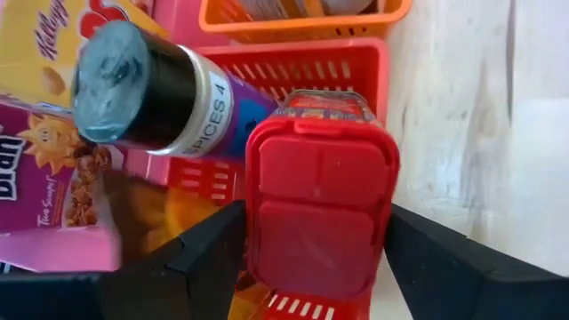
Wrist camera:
Which side of centre would the spice jar appear on in a copy of this photo wrongly mirrored left-to-right twice, left or right?
(1) right
(2) left
2

Which way should the spice jar slide to get farther from the centre of the photo, left or right?
(1) left
(2) right
1

